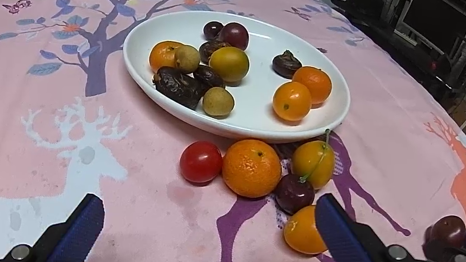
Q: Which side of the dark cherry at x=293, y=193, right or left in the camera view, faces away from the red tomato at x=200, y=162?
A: right
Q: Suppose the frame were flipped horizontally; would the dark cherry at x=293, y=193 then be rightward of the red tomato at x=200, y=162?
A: no
